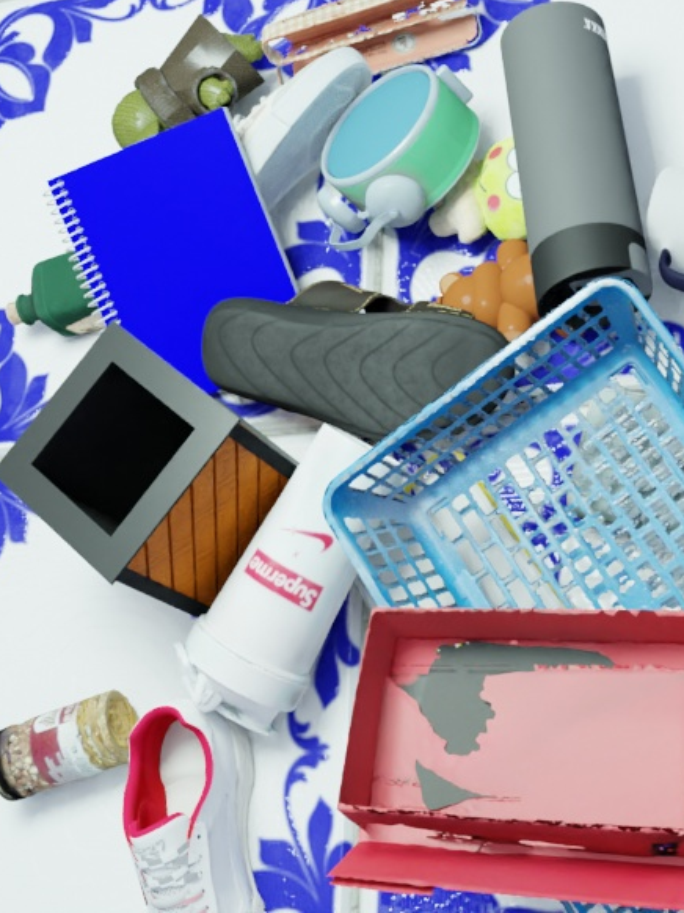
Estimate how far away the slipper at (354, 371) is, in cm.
110.8
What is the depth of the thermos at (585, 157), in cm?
105.9
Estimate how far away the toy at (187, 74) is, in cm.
126.7
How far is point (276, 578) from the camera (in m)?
0.991
